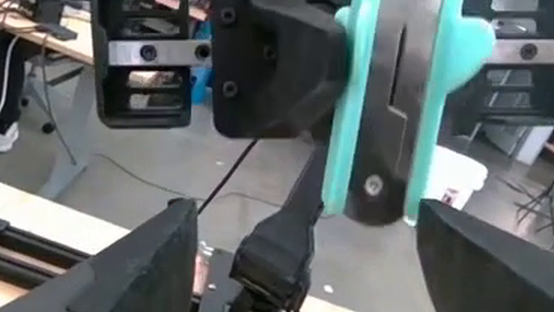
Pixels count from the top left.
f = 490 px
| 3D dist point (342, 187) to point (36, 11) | 2.1 m |
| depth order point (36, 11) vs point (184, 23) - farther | point (36, 11) |
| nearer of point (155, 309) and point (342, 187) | point (155, 309) |
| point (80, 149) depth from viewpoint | 2.5 m |
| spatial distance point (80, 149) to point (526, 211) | 4.1 m |
